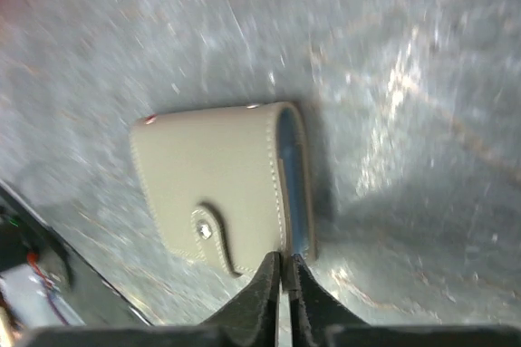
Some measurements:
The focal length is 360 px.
distance, fingertips to the grey wallet: 4.5 centimeters
